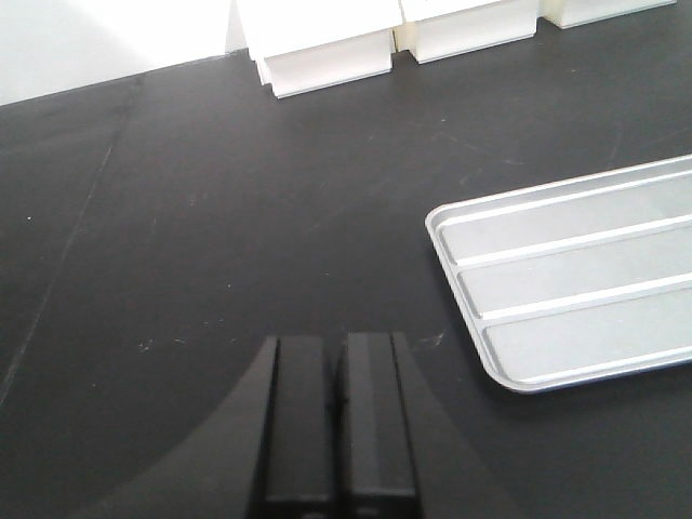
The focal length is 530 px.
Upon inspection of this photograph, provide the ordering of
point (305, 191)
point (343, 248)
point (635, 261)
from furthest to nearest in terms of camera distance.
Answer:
point (305, 191) > point (343, 248) > point (635, 261)

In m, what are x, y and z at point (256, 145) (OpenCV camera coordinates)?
(-0.072, -0.085, 0.497)

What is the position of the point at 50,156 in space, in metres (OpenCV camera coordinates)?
(-0.303, -0.086, 0.570)

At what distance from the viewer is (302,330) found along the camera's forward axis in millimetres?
303

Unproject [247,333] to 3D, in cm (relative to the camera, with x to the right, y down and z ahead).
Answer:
(-5.1, 5.7, 31.0)

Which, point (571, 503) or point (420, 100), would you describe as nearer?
point (571, 503)

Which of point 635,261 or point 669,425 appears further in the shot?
point 635,261

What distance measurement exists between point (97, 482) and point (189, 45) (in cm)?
61.0

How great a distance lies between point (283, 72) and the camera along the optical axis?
0.551 metres

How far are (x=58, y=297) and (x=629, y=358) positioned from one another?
1.150ft

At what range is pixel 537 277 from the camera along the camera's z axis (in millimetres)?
298

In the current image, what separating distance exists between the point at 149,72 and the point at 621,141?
1.938 feet

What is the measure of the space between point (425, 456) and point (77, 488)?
0.239 meters

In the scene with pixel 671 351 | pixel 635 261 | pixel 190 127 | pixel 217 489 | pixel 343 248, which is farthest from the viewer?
pixel 190 127

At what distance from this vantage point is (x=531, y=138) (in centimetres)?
41.3

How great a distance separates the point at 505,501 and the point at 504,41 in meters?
0.577

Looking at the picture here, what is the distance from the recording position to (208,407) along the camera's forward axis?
0.276 m

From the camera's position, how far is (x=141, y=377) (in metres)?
0.299

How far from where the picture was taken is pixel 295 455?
79 mm

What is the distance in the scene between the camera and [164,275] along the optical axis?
368 millimetres

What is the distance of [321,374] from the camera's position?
0.097 m

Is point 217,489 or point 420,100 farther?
point 420,100

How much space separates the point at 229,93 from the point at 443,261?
0.396m
